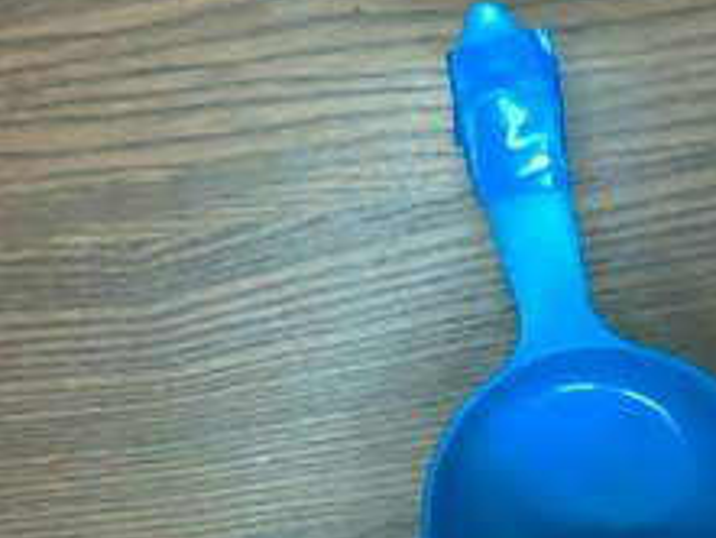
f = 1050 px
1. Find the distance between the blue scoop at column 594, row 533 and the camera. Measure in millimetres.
286 millimeters
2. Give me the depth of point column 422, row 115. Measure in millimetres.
309 millimeters
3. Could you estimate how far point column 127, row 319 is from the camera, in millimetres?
320 millimeters
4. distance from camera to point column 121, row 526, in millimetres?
320 millimeters
